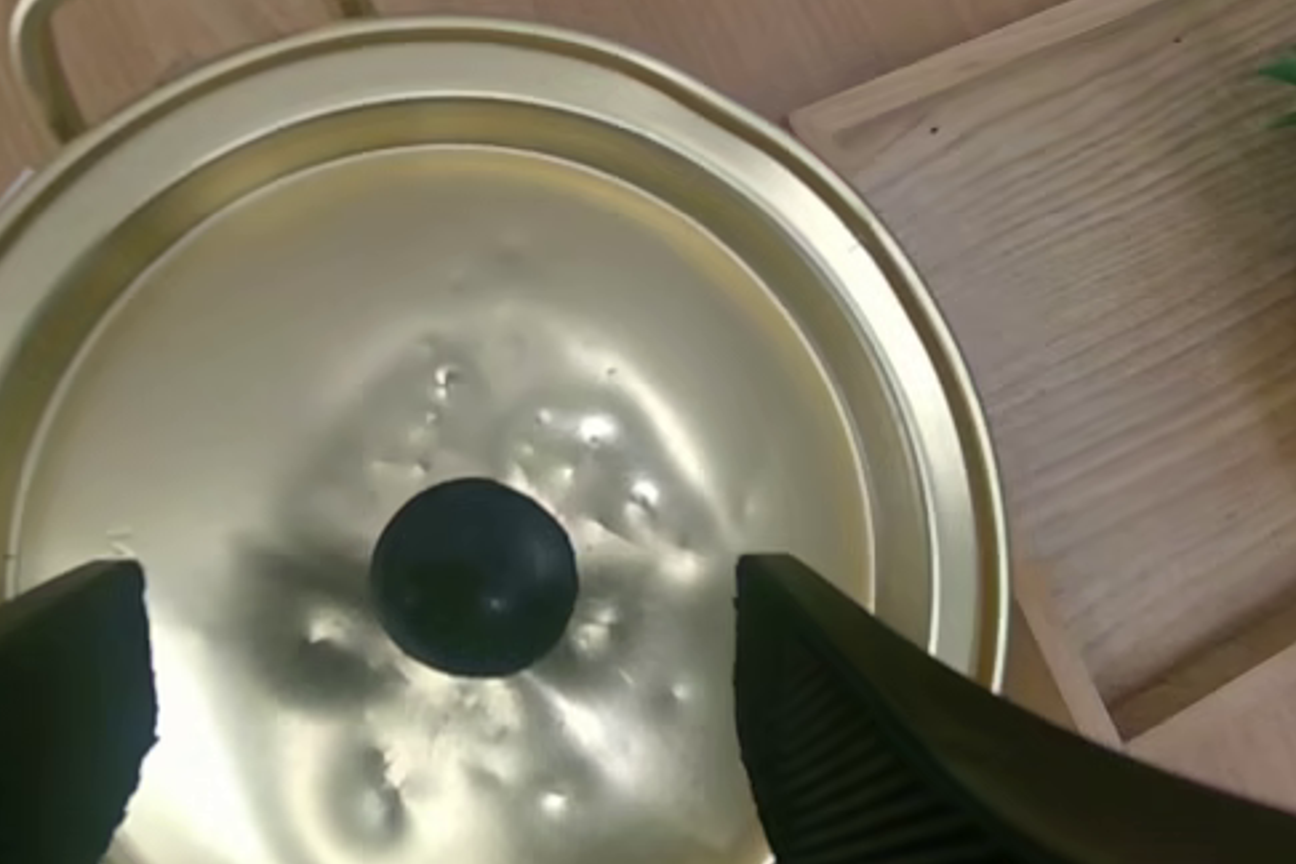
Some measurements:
Input: Width across the round black knob, please. (Unit: inches)
Output: about 1.1 inches
Input: Checking: how far is the round black knob at pixel x=473, y=572 from the lid at pixel x=484, y=316? (Unit: inches)
Output: about 1.7 inches
Input: Where along the depth axis is the round black knob, counting from the camera? (Unit: inches)
Output: about 5.4 inches
